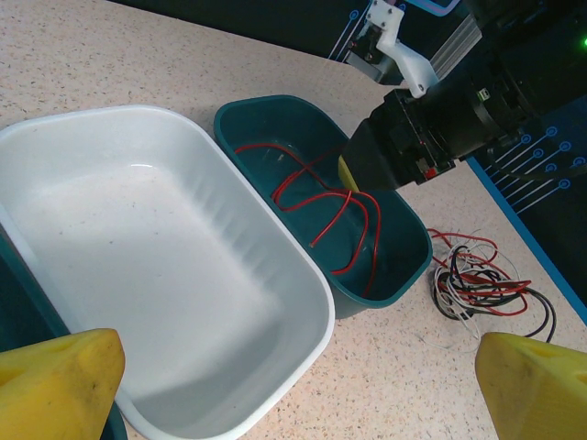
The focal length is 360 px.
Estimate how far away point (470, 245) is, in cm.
53.8
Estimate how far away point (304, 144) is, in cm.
44.8
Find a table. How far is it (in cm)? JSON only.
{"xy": [110, 47], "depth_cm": 41.4}
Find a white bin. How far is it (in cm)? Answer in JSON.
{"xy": [312, 285], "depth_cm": 28.4}
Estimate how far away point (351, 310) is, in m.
0.302
